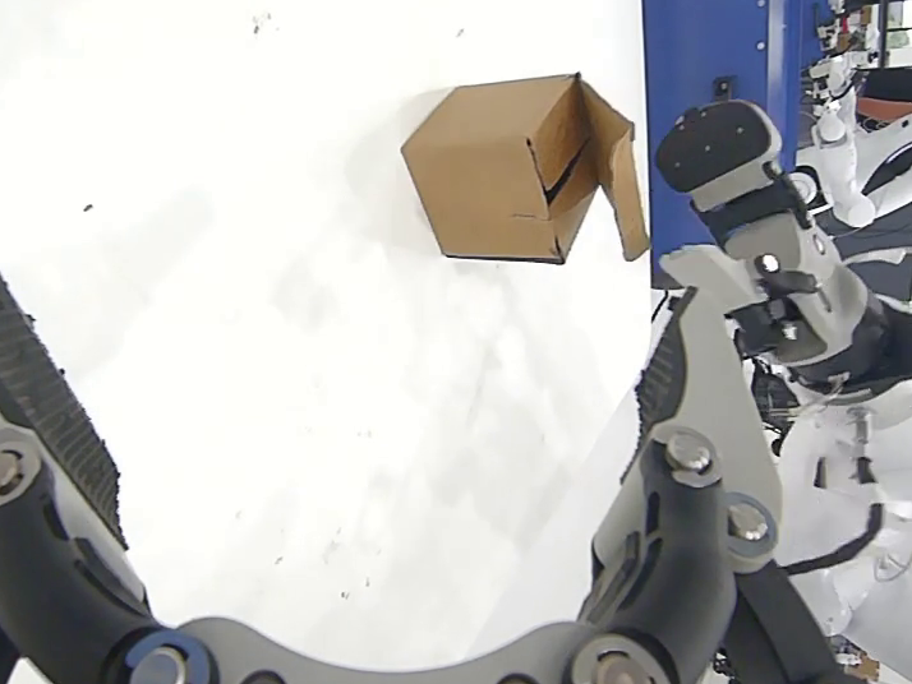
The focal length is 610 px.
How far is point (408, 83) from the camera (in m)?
0.359
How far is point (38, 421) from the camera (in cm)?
8.1
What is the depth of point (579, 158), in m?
0.355
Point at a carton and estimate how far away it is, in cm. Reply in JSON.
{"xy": [491, 175], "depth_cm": 33.4}
